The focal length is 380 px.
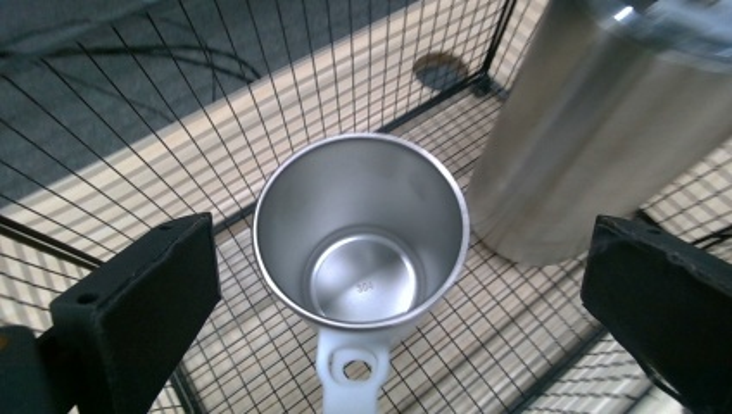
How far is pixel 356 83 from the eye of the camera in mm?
329

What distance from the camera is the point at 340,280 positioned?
0.235 m

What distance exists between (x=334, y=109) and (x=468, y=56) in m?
0.135

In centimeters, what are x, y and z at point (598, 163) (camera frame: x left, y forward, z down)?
(-9.4, 15.2, -1.8)

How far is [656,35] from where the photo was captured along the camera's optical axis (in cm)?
11.3

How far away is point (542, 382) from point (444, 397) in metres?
0.060

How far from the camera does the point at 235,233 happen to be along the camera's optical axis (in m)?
0.267

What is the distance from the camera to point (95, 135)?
101.8cm

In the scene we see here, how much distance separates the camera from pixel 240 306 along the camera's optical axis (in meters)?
0.246

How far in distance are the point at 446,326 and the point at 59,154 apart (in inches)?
45.91

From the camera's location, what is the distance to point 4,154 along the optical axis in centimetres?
94.5

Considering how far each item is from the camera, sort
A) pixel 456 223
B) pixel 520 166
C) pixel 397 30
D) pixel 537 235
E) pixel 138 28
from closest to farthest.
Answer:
pixel 456 223, pixel 520 166, pixel 537 235, pixel 397 30, pixel 138 28

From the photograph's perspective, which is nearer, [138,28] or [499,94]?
[499,94]

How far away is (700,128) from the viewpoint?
12.8 cm

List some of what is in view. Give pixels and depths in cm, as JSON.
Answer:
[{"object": "tall steel tumbler", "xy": [594, 130], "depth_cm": 14.2}]

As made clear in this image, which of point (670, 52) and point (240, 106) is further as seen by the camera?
point (240, 106)

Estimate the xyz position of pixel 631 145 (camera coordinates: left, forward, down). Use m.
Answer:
(-0.100, 0.140, -0.023)

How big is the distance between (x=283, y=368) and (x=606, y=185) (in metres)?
0.200
